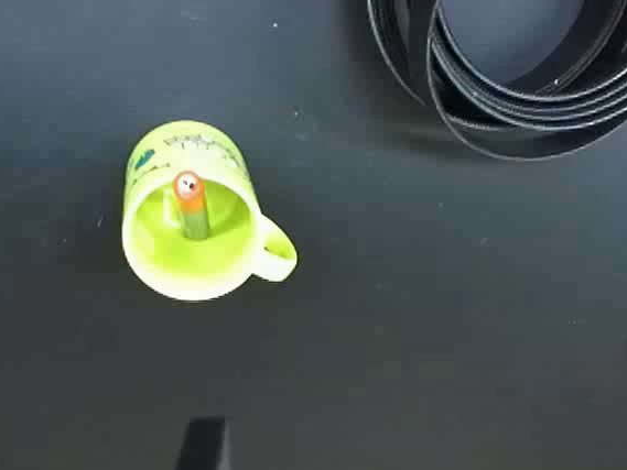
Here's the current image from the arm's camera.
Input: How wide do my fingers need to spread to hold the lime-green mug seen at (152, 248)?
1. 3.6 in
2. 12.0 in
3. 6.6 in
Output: 1. 3.6 in
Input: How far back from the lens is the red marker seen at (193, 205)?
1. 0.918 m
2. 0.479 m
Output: 2. 0.479 m
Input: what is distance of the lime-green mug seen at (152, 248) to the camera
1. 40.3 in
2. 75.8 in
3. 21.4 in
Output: 3. 21.4 in
